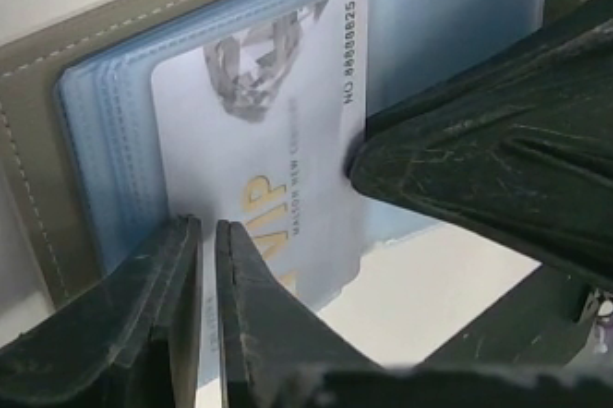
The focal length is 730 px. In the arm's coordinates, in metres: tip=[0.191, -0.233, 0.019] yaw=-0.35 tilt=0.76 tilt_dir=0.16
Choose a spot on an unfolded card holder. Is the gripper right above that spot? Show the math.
Unfolded card holder: pixel (13, 143)
Where the gripper would land: (163, 196)
Offset right in the image ~ -0.032 m
Offset up in the image ~ 0.026 m
Image right, in the arm's axes = (cos(yaw), sin(yaw)) = (cos(-0.35), sin(-0.35)) = (0.939, -0.343)
Image up, in the arm's axes = (-sin(yaw), cos(yaw)) = (0.343, 0.939)
Move = offset right * image right + offset up * image up = -0.032 * (0.939, -0.343) + 0.026 * (0.343, 0.939) = (-0.021, 0.035) m
New position = tip + move = (0.191, -0.233) + (-0.021, 0.035) = (0.170, -0.198) m
Distance to move = sqrt((-0.021)**2 + 0.035**2) = 0.041 m
Lined up (within 0.02 m)? 0.041 >= 0.02, so no
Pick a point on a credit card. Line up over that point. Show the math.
Credit card: pixel (255, 161)
Where the gripper would land: (163, 196)
Offset right in the image ~ 0.017 m
Offset up in the image ~ 0.007 m
Image right, in the arm's axes = (cos(yaw), sin(yaw)) = (cos(-0.35), sin(-0.35)) = (0.939, -0.343)
Image up, in the arm's axes = (-sin(yaw), cos(yaw)) = (0.343, 0.939)
Move = offset right * image right + offset up * image up = 0.017 * (0.939, -0.343) + 0.007 * (0.343, 0.939) = (0.018, 0.001) m
New position = tip + move = (0.191, -0.233) + (0.018, 0.001) = (0.209, -0.232) m
Distance to move = sqrt(0.018**2 + 0.001**2) = 0.018 m
Lined up before moving (within 0.02 m)? 0.018 < 0.02, so yes
